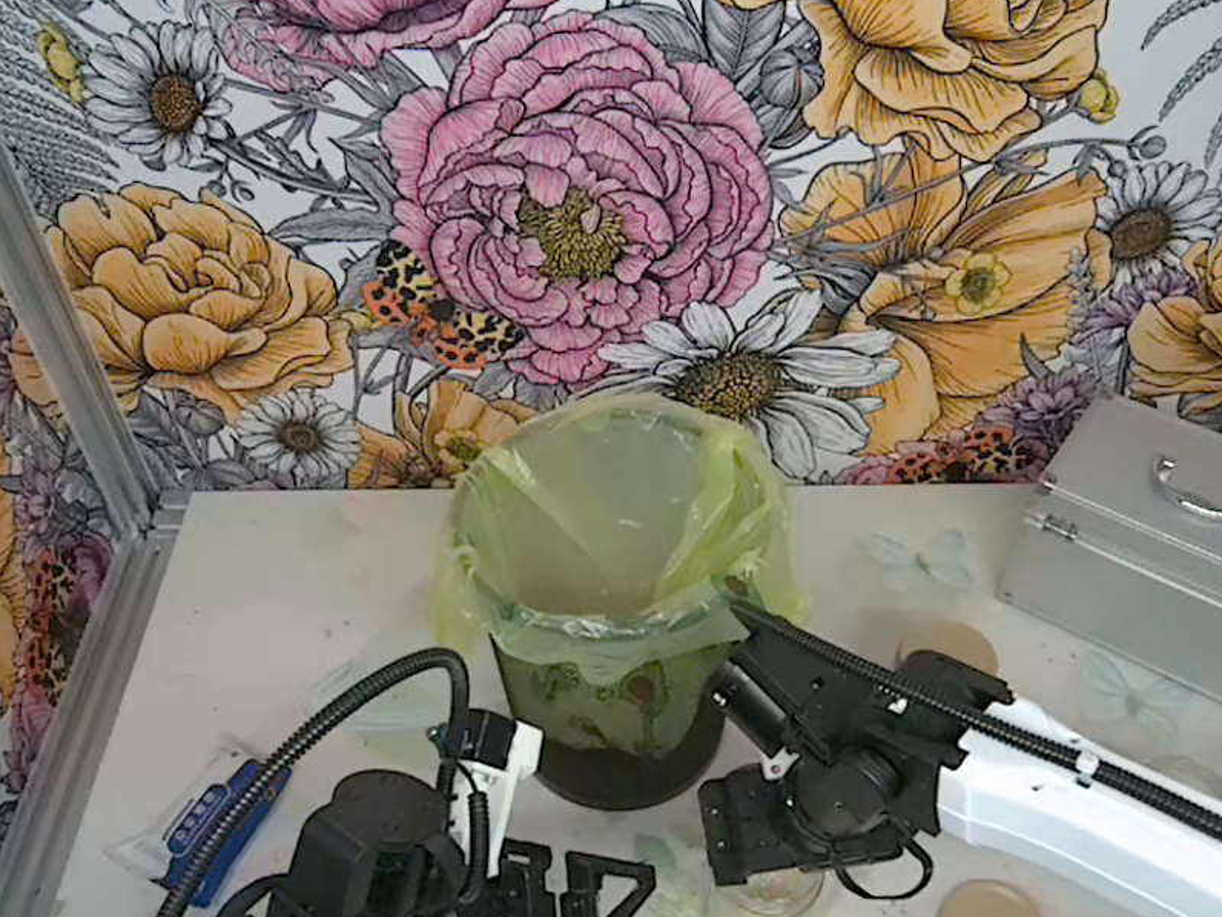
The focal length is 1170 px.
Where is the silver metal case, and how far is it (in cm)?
(1199, 555), 98.4 cm
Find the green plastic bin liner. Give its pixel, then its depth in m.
(619, 539), 0.941 m
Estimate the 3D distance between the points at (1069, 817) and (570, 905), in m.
0.272
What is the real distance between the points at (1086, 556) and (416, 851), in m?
0.713
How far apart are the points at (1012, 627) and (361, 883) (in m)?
0.782
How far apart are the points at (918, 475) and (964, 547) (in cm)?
11.1
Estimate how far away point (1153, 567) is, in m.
1.014
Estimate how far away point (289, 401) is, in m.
1.183
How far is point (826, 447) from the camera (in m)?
1.241
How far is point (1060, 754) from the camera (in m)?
0.540
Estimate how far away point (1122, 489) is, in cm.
103.2
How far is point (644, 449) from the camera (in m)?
0.928
